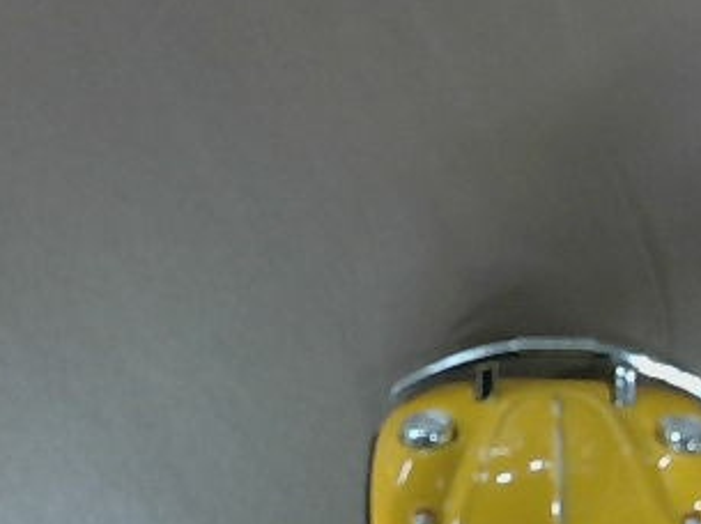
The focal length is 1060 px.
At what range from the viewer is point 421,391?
0.509 ft

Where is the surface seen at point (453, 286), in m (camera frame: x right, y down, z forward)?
(0.015, 0.003, 0.152)

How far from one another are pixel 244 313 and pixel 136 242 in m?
0.019

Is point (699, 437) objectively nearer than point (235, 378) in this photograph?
Yes

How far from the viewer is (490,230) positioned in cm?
14.9

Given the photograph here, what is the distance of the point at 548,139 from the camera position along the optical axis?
0.477 feet

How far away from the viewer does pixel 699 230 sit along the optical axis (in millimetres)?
144

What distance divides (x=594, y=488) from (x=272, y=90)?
7.1 centimetres

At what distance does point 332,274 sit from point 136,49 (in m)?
0.043

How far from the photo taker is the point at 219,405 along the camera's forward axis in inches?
6.40

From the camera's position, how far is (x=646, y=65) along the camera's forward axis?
0.142 meters

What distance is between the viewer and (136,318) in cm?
16.3

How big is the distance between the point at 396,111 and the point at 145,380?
56 mm

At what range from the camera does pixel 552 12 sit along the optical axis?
0.143 m

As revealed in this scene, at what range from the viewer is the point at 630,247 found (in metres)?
0.146

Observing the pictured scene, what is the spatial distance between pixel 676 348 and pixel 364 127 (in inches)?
2.13

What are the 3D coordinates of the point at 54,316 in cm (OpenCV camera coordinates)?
(-4.4, 0.8, 16.6)

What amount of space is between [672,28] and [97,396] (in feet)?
0.328

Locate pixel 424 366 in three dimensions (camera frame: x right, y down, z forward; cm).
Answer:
(1.1, 1.5, 15.6)
